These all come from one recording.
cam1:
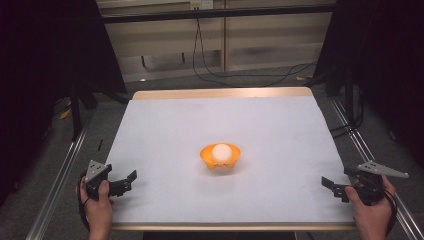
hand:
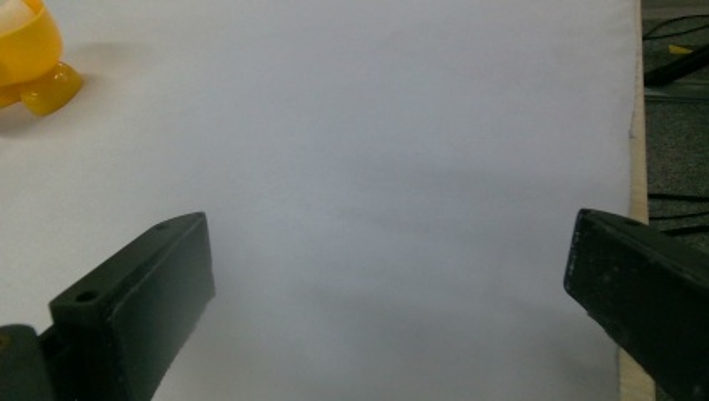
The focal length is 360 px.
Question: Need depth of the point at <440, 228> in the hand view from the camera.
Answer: I'd say 14.1cm.

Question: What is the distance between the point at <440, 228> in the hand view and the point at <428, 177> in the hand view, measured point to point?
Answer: ~2.6cm

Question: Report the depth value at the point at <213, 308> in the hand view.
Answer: It's about 13.9cm away.

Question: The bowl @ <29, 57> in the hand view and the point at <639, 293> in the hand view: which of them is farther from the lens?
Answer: The bowl @ <29, 57> in the hand view is the farther one.

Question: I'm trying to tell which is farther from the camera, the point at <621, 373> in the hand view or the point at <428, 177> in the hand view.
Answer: That's the point at <428, 177> in the hand view.

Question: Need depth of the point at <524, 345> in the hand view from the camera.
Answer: About 11.1cm from the camera.

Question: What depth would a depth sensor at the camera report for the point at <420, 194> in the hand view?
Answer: Approximately 15.3cm.

